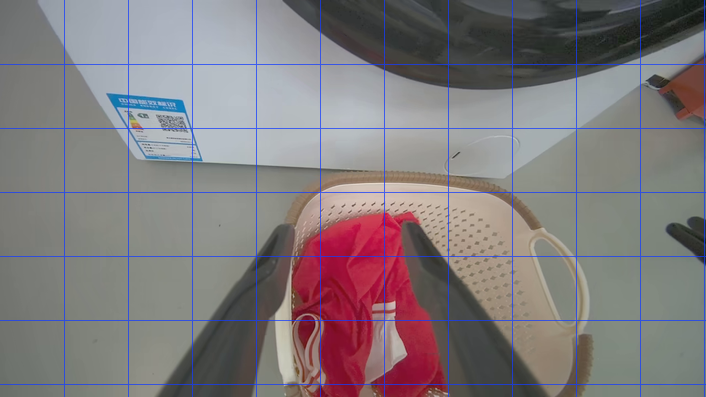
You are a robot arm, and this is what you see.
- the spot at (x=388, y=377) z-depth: 11.4 inches
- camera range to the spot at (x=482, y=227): 14.4 inches
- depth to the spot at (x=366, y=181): 11.5 inches
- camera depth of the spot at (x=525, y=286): 12.8 inches
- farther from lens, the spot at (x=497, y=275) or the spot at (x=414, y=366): the spot at (x=497, y=275)
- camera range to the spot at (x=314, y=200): 11.4 inches
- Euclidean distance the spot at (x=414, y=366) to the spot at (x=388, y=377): 1.3 inches
